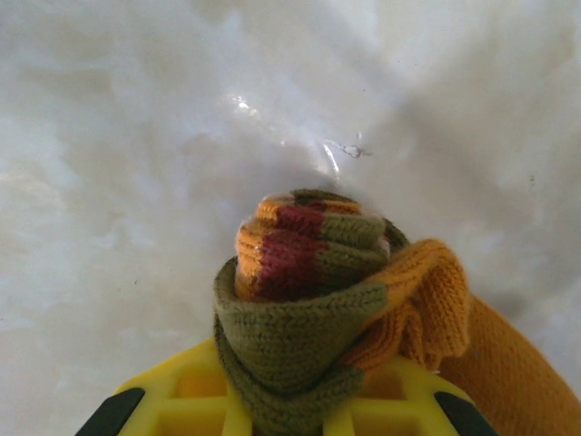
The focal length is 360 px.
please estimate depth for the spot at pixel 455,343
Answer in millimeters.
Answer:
Around 74 millimeters.
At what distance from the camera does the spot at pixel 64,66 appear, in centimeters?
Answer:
Around 7.3 centimeters.
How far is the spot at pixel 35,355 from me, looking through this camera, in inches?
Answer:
Around 3.8 inches.
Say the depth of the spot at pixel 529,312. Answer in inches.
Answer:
Around 6.2 inches.
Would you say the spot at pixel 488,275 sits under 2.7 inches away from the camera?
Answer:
No.
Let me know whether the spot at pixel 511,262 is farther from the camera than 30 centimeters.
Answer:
No.
